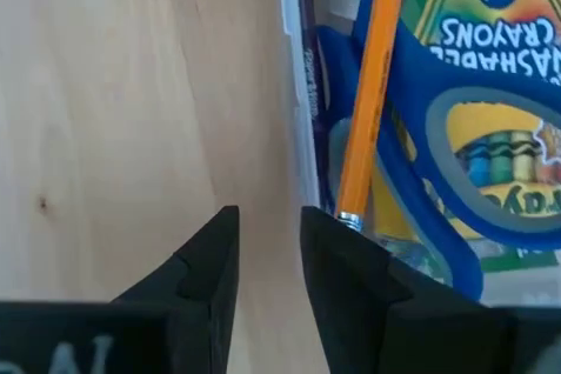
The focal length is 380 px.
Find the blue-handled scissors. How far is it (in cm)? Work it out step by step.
Location: (431, 85)
Opposite edges: (446, 269), (524, 76)
Span in the image = √((524 - 446)² + (269 - 76)²) = 208 px
Real span ≈ 6.5 cm
Distance from the camera = focal length · real span / span in the image = 380 · 6.5 / 208 = 11.9 cm
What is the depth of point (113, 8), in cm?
15.3
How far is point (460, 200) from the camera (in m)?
0.12
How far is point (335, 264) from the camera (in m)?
0.08
